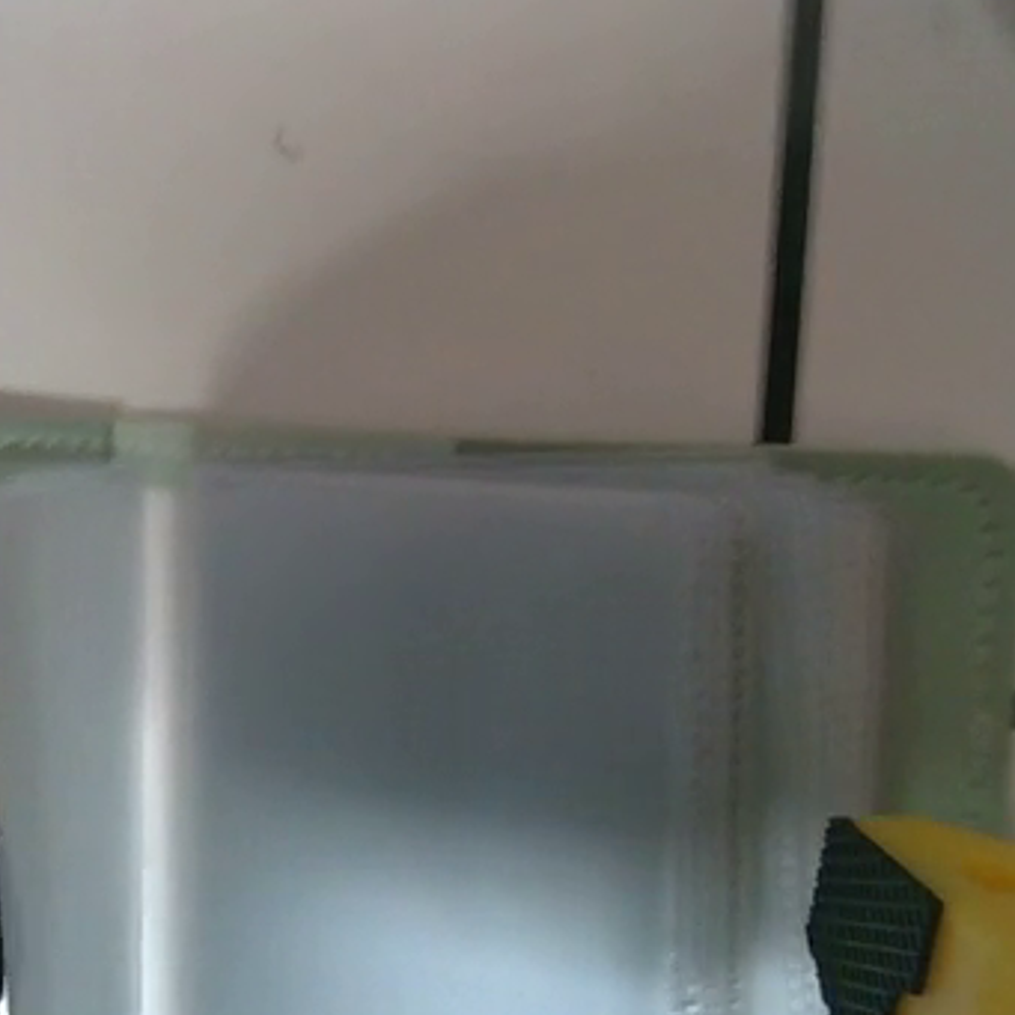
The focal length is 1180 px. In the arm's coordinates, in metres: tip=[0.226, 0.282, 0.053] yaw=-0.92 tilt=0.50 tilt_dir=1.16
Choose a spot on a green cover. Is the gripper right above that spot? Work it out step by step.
Green cover: at (956, 507)
Where the gripper would land: (459, 810)
Gap right in the image ≈ 0.048 m
Gap up in the image ≈ 0.026 m
Image right, in the arm's axes = (cos(yaw), sin(yaw)) = (cos(-0.92), sin(-0.92)) = (0.606, -0.796)
Image up, in the arm's axes = (-sin(yaw), cos(yaw)) = (0.796, 0.606)
Move = gap right × image right + gap up × image up = 0.048 × (0.606, -0.796) + 0.026 × (0.796, 0.606) = (0.050, -0.022) m
Target = tip + move = (0.226, 0.282) + (0.050, -0.022) = (0.276, 0.260) m
Length of the move = √(0.050² + (-0.022)²) = 0.055 m
Lined up (within 0.02 m)? 0.055 ≥ 0.02, so no
